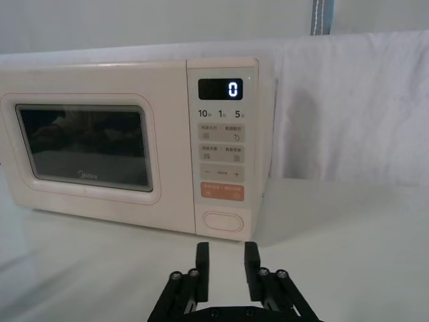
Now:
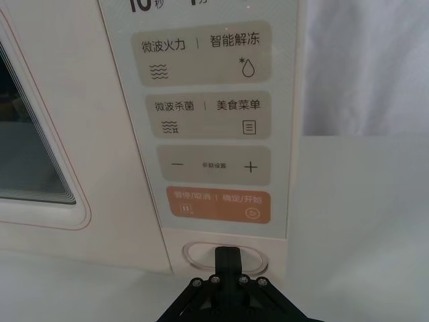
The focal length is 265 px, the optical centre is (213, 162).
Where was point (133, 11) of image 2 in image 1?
[200, 116]
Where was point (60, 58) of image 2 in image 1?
[169, 127]
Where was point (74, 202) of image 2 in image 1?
[151, 191]
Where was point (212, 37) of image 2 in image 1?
[226, 126]
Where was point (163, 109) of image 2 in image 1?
[205, 149]
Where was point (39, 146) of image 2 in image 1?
[144, 161]
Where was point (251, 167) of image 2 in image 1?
[237, 174]
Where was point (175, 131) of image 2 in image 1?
[208, 157]
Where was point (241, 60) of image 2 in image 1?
[235, 134]
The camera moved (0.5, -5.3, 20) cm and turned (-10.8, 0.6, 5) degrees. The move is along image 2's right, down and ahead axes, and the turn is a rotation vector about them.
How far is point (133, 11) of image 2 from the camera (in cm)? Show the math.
In image 1: (200, 116)
Lens distortion: small
With the camera's turn undone = (200, 116) rotated by (10.8, -0.6, -5) degrees = (190, 64)
Parallax in x = 190 - 133 = 57 px
Pixels from centre = 190 - 213 = -23 px
Depth = (focal length * move right - pixels from centre * move ahead) / parallax = (265 * 0.5 - (-23) * 20) / 57 = (132.5 - (-460)) / 57 = 592.5 / 57 = 10.4 cm
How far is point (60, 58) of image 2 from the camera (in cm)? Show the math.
In image 1: (169, 127)
Lens distortion: small
With the camera's turn undone = (169, 127) rotated by (10.8, -0.6, -5) degrees = (159, 79)
Parallax in x = 159 - 60 = 99 px
Pixels from centre = 159 - 213 = -54 px
Depth = (focal length * move right - pixels from centre * move ahead) / parallax = (265 * 0.5 - (-54) * 20) / 99 = (132.5 - (-1080)) / 99 = 1212.5 / 99 = 12.2 cm
